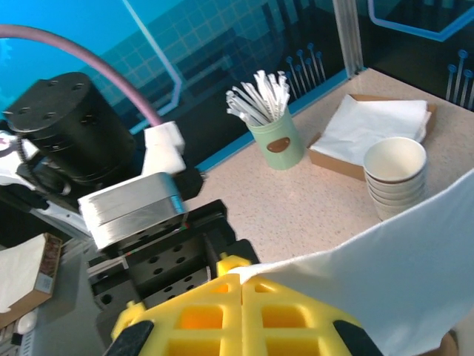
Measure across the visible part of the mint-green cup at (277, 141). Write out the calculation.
Actual size: about 10.0 cm
Edges: (260, 149), (298, 134)
Apparent size = sqrt((298 - 260)^2 + (149 - 134)^2) = 41 px
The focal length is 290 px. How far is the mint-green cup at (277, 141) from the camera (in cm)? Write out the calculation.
Depth = focal length * actual size / apparent size = 290 * 10.0 / 41 = 70.7 cm
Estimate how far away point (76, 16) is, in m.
0.61
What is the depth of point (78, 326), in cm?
71.6
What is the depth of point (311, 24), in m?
0.81
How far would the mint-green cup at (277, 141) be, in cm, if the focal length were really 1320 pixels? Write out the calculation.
Depth = focal length * actual size / apparent size = 1320 * 10.0 / 41 = 322.0 cm
